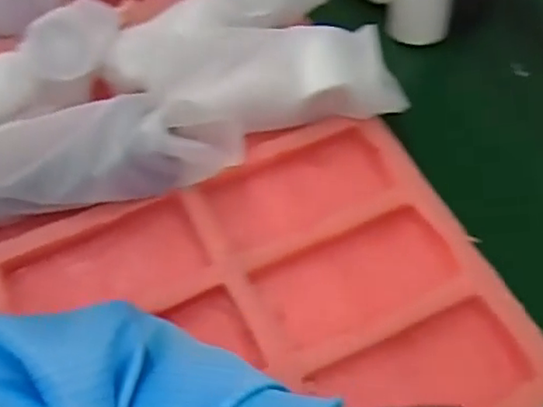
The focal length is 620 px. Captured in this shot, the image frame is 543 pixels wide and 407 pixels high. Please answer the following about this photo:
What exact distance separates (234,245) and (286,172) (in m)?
0.07

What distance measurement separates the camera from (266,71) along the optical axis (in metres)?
0.47

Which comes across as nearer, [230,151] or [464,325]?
[464,325]

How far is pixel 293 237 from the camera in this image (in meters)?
0.45

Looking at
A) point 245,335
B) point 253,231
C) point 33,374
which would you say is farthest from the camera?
point 253,231

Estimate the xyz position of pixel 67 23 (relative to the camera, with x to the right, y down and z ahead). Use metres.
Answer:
(-0.155, -0.136, 0.470)

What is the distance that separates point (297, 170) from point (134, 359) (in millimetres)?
235

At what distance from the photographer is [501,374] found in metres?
0.41

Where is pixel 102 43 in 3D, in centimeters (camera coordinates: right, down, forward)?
(-13.1, -12.4, 48.1)

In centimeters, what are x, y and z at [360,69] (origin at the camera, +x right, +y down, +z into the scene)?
(6.7, -10.1, 47.7)

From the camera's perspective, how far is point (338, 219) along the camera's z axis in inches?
18.14

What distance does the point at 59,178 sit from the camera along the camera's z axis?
1.406 feet

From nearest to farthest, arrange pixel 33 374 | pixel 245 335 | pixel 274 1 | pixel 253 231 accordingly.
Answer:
pixel 33 374
pixel 245 335
pixel 253 231
pixel 274 1

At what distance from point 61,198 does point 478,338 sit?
0.988 ft

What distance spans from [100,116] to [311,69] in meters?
0.16

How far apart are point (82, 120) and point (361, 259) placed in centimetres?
21.9

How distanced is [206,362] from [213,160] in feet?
0.58

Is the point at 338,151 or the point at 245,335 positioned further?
the point at 338,151

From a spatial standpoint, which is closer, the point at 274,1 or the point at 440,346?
the point at 440,346

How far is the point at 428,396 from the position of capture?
0.40 metres

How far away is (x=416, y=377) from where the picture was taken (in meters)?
0.41

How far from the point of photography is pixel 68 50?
0.48 meters

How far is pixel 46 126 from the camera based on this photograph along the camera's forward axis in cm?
42.2
